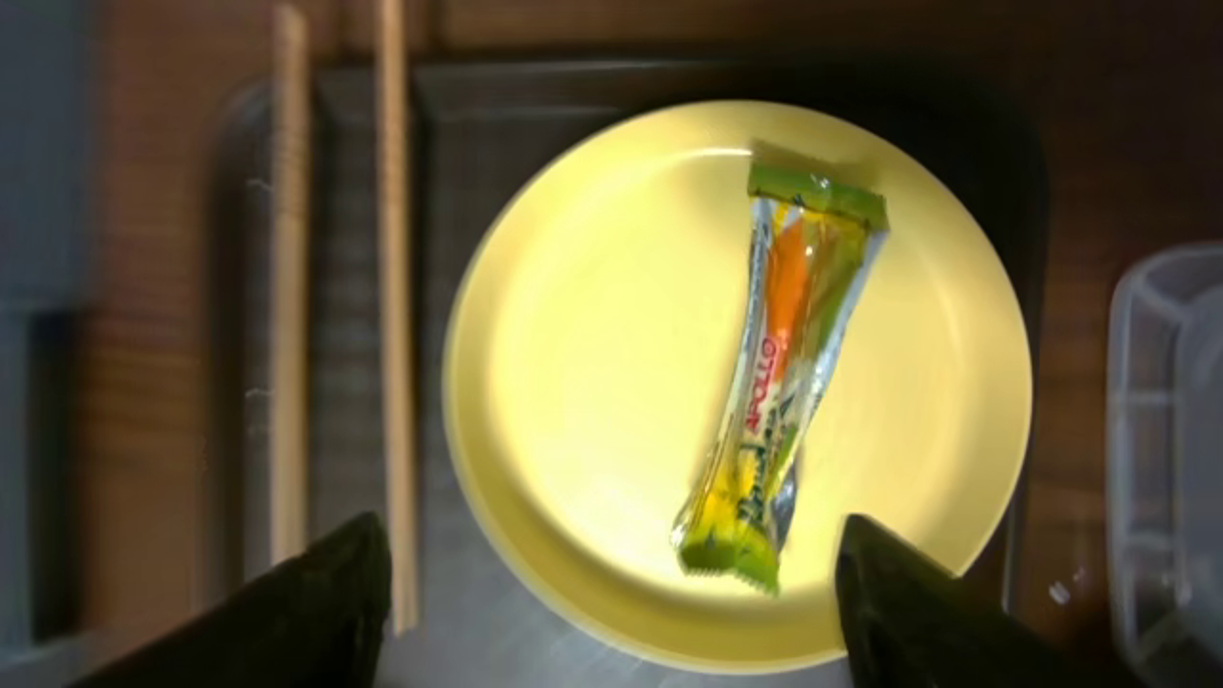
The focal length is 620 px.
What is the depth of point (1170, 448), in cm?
19.3
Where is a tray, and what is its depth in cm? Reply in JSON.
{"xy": [503, 113], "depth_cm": 22.9}
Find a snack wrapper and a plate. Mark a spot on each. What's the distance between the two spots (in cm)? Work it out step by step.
Snack wrapper: at (816, 218), depth ≈ 19.5 cm
Plate: at (593, 337), depth ≈ 22.6 cm
Offset across the image ≈ 8.0 cm
Depth offset = 22.6 − 19.5 = 3.1 cm
Straight-line distance = √(offset across the image² + depth offset²) = √(8.0² + 3.1²) = 8.6 cm
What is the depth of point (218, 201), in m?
0.252
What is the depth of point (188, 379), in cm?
26.4
